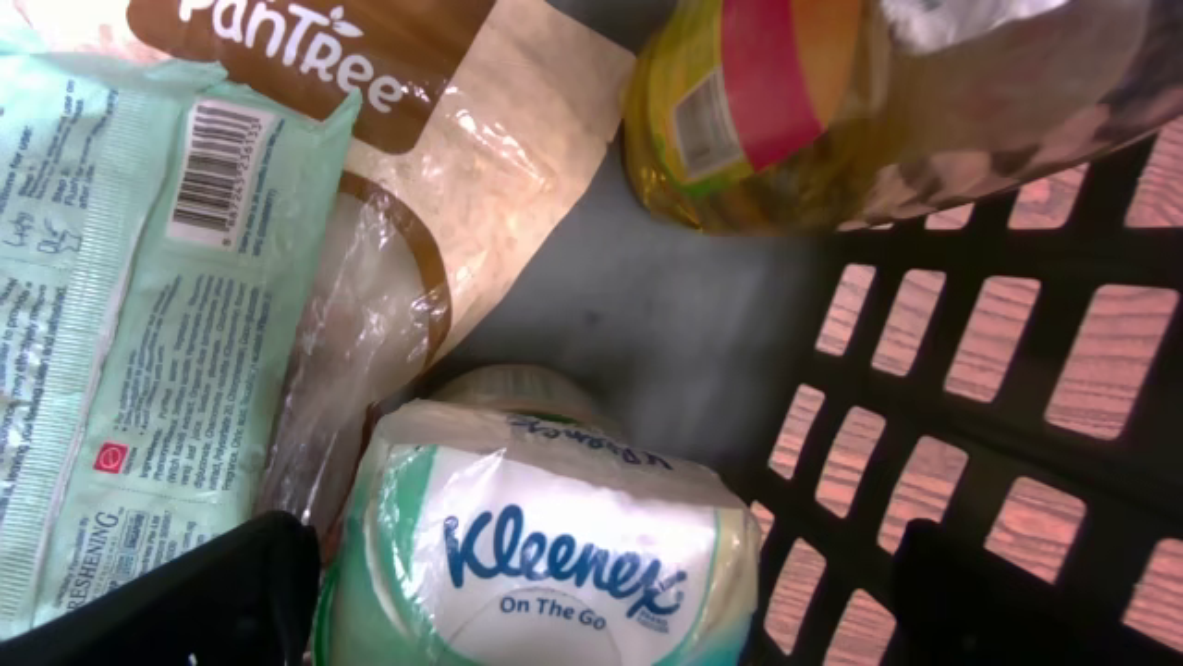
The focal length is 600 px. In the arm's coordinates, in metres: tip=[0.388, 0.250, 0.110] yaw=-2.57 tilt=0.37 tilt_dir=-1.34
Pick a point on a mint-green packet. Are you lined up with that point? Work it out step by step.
Mint-green packet: pixel (170, 174)
Spot straight below the gripper: (587, 547)
Error right in the picture ≈ -0.078 m
Error up in the picture ≈ 0.061 m
Picture right, in the arm's axes = (cos(yaw), sin(yaw)) = (cos(-2.57), sin(-2.57)) = (-0.841, -0.541)
Picture up, in the arm's axes = (-sin(yaw), cos(yaw)) = (0.541, -0.841)
Move = error right × picture right + error up × picture up = -0.078 × (-0.841, -0.541) + 0.061 × (0.541, -0.841) = (0.099, -0.009) m
Target = tip + move = (0.388, 0.250) + (0.099, -0.009) = (0.487, 0.241) m
Distance to move = √(0.099² + (-0.009)²) = 0.099 m
Lined up (within 0.02 m)? 0.099 ≥ 0.02, so no
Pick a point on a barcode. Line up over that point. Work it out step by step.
Barcode: pixel (708, 141)
Spot straight below the gripper: (587, 547)
Error right in the picture ≈ 0.026 m
Error up in the picture ≈ 0.069 m
Picture right, in the arm's axes = (cos(yaw), sin(yaw)) = (cos(-2.57), sin(-2.57)) = (-0.841, -0.541)
Picture up, in the arm's axes = (-sin(yaw), cos(yaw)) = (0.541, -0.841)
Move = error right × picture right + error up × picture up = 0.026 × (-0.841, -0.541) + 0.069 × (0.541, -0.841) = (0.015, -0.072) m
Target = tip + move = (0.388, 0.250) + (0.015, -0.072) = (0.403, 0.178) m
Distance to move = √(0.015² + (-0.072)²) = 0.074 m
Lined up to begin with (within 0.02 m)? 0.074 ≥ 0.02, so no
